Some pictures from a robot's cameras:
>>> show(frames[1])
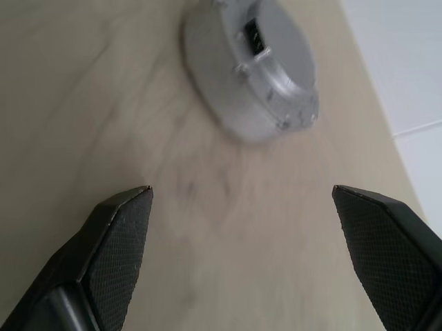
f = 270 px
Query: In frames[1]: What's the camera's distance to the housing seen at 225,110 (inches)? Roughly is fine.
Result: The distance between the lens and the housing seen at 225,110 is 6 in.
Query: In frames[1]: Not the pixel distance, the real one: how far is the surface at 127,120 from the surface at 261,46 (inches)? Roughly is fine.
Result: Straight-line distance, the surface at 127,120 to the surface at 261,46: 3 in.
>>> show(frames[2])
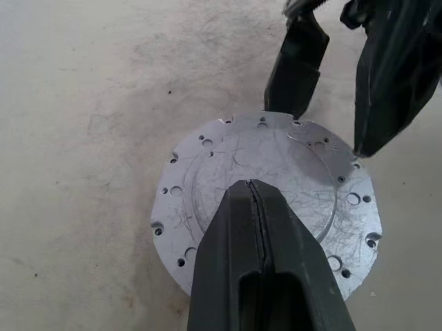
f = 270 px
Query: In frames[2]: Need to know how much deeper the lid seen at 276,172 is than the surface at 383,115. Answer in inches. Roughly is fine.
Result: The front-to-back separation from the surface at 383,115 back to the lid seen at 276,172 is 1 in.
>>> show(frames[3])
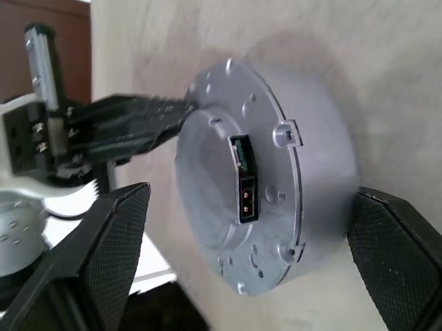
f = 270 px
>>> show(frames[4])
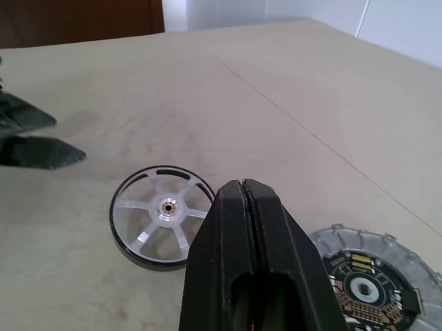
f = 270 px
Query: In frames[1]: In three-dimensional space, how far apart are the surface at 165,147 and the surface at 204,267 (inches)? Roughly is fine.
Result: A straight line from the surface at 165,147 to the surface at 204,267 would be 2 in long.
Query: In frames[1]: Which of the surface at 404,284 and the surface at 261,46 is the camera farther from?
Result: Of the surface at 404,284 and the surface at 261,46, the camera is farther from the surface at 261,46.
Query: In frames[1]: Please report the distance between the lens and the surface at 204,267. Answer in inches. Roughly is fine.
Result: The surface at 204,267 appears at a camera distance of 5 in.
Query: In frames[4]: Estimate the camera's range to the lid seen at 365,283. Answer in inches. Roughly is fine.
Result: The z-distance from the camera to the lid seen at 365,283 is 7 in.
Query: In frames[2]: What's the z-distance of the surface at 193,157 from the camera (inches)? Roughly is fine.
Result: From the look of it, the surface at 193,157 is 5 in from the camera.
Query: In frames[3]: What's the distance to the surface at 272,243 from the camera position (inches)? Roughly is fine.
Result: The surface at 272,243 sits 4 in from the camera.
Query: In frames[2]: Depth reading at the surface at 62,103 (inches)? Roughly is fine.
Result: The surface at 62,103 lies at roughly 7 in from the camera.
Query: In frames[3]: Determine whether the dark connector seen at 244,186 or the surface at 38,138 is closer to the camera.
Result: Between the dark connector seen at 244,186 and the surface at 38,138, the one that comes first in depth is the dark connector seen at 244,186.
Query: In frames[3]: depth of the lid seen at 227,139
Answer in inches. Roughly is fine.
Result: The photo places the lid seen at 227,139 at a depth of 4 in.
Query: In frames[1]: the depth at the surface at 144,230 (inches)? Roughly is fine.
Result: The depth of the surface at 144,230 is 4 in.
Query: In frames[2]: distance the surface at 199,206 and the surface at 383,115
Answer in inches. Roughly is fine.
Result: The surface at 199,206 and the surface at 383,115 are 3 in apart.
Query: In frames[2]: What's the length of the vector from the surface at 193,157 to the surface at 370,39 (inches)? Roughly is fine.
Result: The direct distance between the surface at 193,157 and the surface at 370,39 works out to 3 in.
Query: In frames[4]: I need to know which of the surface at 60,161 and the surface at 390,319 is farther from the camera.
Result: Of the surface at 60,161 and the surface at 390,319, the camera is farther from the surface at 60,161.
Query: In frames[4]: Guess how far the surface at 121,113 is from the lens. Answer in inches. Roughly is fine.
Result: The surface at 121,113 has a depth from the camera of 14 in.
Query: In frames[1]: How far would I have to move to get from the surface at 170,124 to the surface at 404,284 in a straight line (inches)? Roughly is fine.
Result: The 3D distance between the surface at 170,124 and the surface at 404,284 comes to 4 in.
